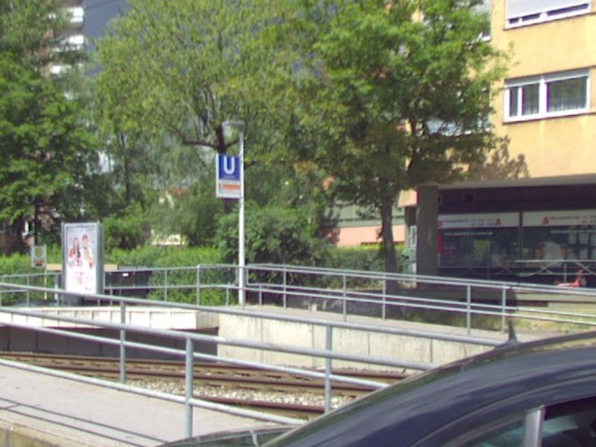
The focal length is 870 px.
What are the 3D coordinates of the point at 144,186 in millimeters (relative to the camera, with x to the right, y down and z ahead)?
(-11305, -2664, 62752)

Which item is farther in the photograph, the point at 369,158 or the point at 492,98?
the point at 492,98

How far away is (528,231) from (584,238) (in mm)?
1831

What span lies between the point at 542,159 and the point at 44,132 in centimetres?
3145

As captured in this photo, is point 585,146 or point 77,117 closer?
point 585,146

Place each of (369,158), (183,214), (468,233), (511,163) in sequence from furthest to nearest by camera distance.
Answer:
(183,214), (468,233), (511,163), (369,158)

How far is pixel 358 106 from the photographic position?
25953 millimetres

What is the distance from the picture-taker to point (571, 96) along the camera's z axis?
106 ft

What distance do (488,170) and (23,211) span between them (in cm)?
2921

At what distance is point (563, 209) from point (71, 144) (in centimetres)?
3042

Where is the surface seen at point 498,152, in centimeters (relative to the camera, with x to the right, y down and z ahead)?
(604, -206, 2799)

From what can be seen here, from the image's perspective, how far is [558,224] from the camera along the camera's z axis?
30.4 meters

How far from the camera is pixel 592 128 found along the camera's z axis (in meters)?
26.3

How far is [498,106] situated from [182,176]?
23.9 metres

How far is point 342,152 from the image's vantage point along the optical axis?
25.0 meters

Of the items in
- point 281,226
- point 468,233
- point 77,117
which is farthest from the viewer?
point 77,117

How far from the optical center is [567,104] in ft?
89.9

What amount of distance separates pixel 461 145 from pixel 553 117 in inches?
124

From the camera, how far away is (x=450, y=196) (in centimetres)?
3265

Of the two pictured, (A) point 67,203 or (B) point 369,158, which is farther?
(A) point 67,203

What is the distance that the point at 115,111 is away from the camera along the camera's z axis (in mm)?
38918

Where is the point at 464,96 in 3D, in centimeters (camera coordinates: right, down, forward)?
(437, -327, 2445)

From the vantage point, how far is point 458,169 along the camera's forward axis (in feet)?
94.4
